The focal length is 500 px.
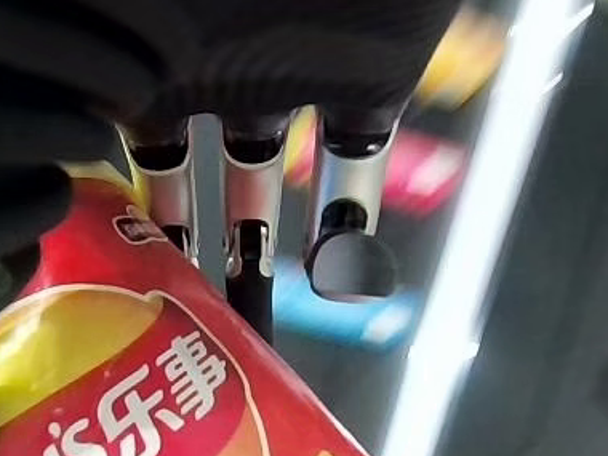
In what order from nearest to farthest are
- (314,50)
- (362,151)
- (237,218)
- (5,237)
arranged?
1. (5,237)
2. (314,50)
3. (362,151)
4. (237,218)

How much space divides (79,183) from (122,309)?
3.9 centimetres

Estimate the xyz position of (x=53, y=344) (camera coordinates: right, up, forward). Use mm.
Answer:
(-48, -22, 90)

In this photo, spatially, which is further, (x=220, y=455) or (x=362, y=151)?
(x=362, y=151)

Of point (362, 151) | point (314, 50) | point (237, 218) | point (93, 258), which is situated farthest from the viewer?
point (237, 218)

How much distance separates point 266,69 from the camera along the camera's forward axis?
3.17 inches

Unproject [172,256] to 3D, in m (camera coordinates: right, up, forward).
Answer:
(-0.030, -0.006, 0.113)

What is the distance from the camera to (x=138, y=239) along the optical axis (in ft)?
0.365

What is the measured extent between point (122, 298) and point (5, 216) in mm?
44

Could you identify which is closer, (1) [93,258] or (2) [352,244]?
(1) [93,258]

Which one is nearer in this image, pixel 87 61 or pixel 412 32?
pixel 87 61

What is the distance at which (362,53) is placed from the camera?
0.083 meters

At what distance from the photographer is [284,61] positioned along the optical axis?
0.080 metres

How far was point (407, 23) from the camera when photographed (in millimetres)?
79

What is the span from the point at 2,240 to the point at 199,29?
3.5 cm

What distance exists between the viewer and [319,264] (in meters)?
0.131

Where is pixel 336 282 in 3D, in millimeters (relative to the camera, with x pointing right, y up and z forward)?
(8, -14, 130)

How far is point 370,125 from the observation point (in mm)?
117

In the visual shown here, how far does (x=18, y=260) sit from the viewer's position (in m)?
0.062

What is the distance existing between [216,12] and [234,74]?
1.6 cm

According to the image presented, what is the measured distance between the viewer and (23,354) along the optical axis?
0.293 ft

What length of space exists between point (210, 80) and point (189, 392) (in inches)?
2.03
